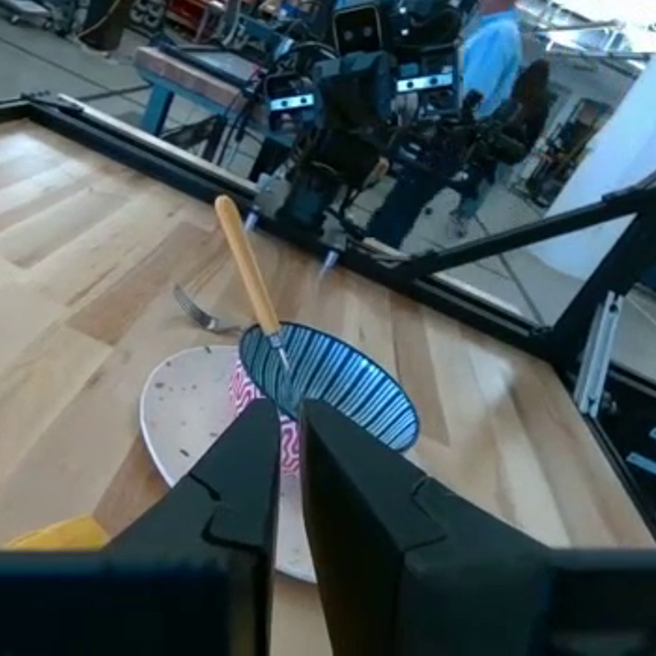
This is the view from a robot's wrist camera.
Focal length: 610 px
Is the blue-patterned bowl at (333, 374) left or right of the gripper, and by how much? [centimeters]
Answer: Right by 4.8 centimeters
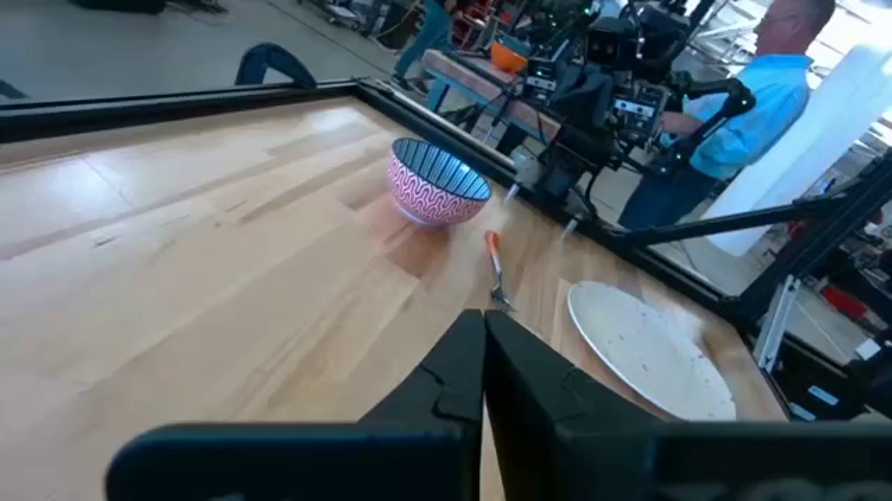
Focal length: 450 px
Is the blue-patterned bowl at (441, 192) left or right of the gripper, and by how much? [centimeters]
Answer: Left by 2.0 centimeters
